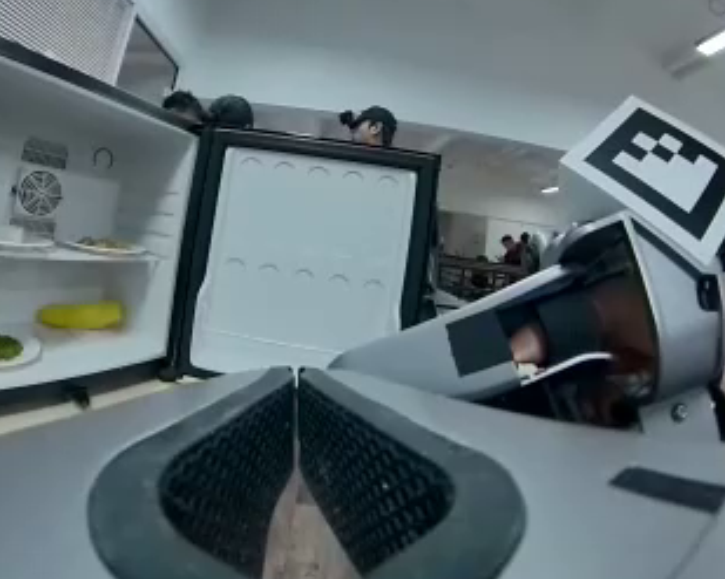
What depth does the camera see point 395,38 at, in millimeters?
About 2559 mm.
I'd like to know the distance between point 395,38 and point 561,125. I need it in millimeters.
About 1727 mm.
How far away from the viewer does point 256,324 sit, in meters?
About 0.592 m.
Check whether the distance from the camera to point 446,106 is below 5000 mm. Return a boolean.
True
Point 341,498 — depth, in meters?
About 0.100 m.
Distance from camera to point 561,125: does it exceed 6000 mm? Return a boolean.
False
